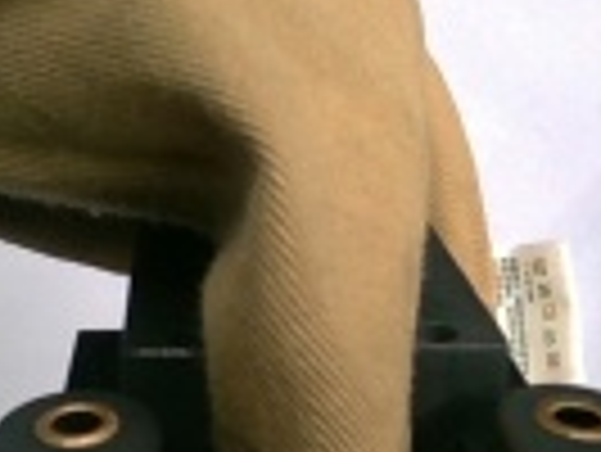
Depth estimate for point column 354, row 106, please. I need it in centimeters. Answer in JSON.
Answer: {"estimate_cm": 9.5}
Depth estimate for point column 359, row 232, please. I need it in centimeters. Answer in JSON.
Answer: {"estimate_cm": 8.9}
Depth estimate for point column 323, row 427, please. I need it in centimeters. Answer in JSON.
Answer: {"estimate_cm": 7.8}
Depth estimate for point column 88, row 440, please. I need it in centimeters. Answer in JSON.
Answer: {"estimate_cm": 7.6}
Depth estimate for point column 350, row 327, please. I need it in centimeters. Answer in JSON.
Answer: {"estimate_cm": 8.3}
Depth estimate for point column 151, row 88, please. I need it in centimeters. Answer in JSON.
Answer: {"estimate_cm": 8.6}
